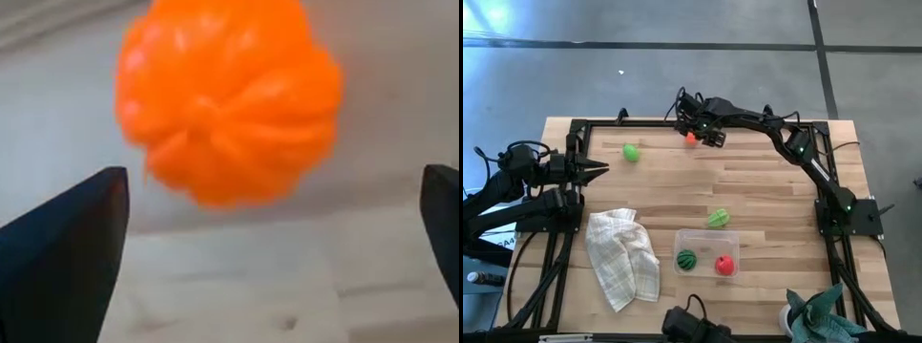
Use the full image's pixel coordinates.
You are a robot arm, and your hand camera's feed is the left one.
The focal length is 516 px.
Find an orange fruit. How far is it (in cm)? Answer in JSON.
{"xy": [226, 90], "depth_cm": 10.1}
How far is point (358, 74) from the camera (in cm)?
13.0
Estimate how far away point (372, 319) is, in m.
0.145
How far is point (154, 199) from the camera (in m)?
0.156
